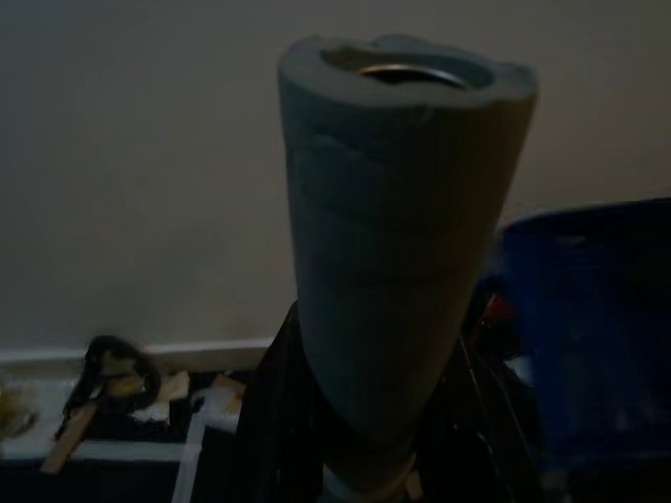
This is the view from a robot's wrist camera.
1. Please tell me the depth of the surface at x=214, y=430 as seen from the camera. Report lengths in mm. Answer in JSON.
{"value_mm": 743}
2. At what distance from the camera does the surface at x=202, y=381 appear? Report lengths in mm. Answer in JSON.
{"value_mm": 806}
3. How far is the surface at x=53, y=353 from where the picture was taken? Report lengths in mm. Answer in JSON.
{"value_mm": 790}
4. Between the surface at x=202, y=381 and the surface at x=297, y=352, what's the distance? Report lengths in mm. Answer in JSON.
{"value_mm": 814}
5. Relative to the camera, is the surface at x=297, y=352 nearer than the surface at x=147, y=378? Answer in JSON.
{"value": true}
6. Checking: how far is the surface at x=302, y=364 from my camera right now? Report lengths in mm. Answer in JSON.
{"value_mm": 67}
